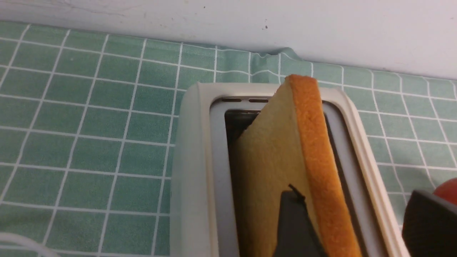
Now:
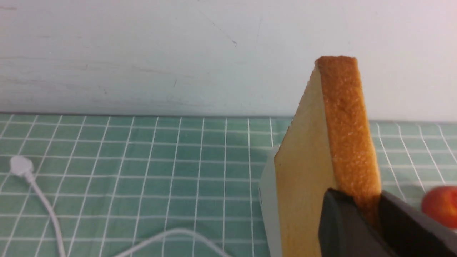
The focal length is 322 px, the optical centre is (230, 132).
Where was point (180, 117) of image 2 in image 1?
[69, 29]
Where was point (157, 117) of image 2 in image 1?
[29, 24]
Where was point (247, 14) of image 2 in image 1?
out of view
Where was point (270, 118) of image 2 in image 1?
[217, 48]
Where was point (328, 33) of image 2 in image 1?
out of view
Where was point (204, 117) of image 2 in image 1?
[109, 34]
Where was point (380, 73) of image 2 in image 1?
out of view
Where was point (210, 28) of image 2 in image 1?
out of view
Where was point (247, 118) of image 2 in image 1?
[181, 44]
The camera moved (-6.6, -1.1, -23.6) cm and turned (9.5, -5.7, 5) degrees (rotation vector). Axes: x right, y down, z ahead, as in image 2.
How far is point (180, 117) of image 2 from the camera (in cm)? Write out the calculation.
Match in image 1: (69, 29)
Lens distortion: small
Corrected for the turn = (69, 29) rotated by (-9.5, 5.7, -5) degrees = (106, 100)
Shift in x = 106 - 180 = -74 px
Pixels from centre = 106 - 230 = -124 px
Depth = (focal length × move right - pixels from centre × move ahead) / shift = (322 × (-6.6) - (-124) × (-23.6)) / (-74) = (-2125.2 - 2926.4) / (-74) = -5051.6 / (-74) = 68.3 cm
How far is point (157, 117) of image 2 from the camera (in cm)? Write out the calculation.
Match in image 1: (29, 24)
Lens distortion: small
Corrected for the turn = (29, 24) rotated by (-9.5, 5.7, -5) degrees = (71, 100)
Shift in x = 71 - 157 = -86 px
Pixels from centre = 71 - 230 = -159 px
Depth = (focal length × move right - pixels from centre × move ahead) / shift = (322 × (-6.6) - (-159) × (-23.6)) / (-86) = (-2125.2 - 3752.4) / (-86) = -5877.6 / (-86) = 68.3 cm
